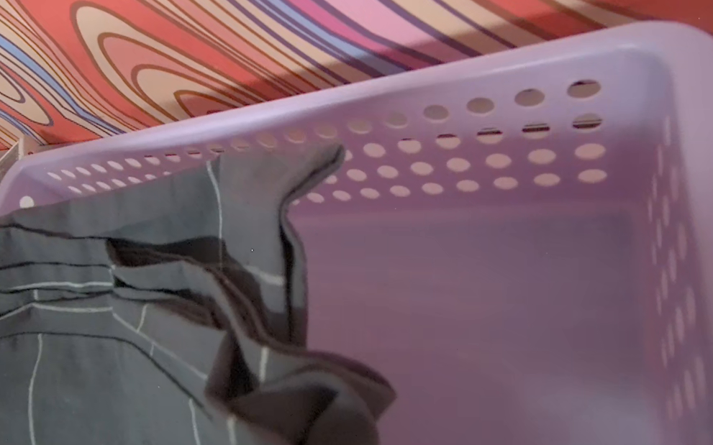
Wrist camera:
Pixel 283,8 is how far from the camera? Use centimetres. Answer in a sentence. Pixel 283,8 is at a depth of 25 centimeters.
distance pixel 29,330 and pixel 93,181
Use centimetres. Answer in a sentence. Pixel 29,330 and pixel 93,181 sit about 13 centimeters from each other.
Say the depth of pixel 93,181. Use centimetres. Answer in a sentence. Pixel 93,181 appears at a camera distance of 27 centimeters.
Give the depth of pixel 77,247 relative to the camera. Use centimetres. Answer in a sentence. The depth of pixel 77,247 is 16 centimeters.
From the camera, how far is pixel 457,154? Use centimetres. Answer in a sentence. From the viewpoint of this photo, pixel 457,154 is 20 centimeters away.
